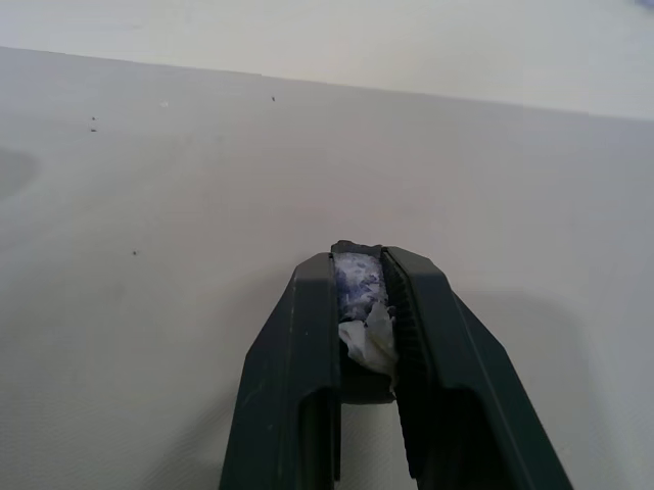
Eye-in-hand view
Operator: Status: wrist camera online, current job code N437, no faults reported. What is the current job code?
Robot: N437
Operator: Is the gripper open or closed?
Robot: Mostly closed, around a small item
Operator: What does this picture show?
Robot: It shows a dark gripper with a small crumpled white and blue piece between its jaws, over a pale surface.
Operator: Camera-to-crumpled whitish-blue scrap at pixel column 362, row 305 range? Measure in centimetres.
Robot: 8.1
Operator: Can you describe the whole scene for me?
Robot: Two dark gripper jaws reach up from the bottom of the view, with a small crumpled white and bluish item between them. Behind them is a plain, pale surface with a few tiny dark specks. A lighter band runs across the top of the picture.
